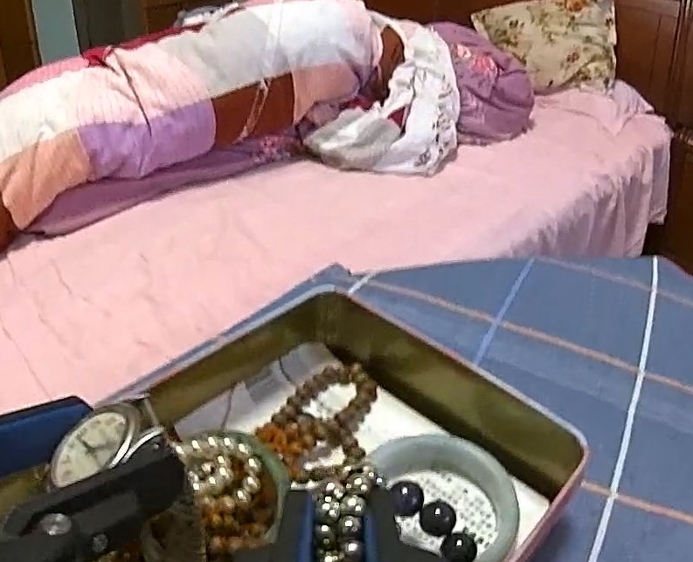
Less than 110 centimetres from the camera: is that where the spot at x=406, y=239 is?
Yes.
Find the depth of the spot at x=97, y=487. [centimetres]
Maybe 10.8 centimetres.
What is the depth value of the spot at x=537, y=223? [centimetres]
Close to 82.4 centimetres.
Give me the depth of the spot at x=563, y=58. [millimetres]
Roughly 1405 millimetres from the viewpoint.
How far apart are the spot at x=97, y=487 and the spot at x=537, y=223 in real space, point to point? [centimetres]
Roughly 81.7 centimetres.
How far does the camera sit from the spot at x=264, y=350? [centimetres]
The spot at x=264, y=350 sits about 24.9 centimetres away.
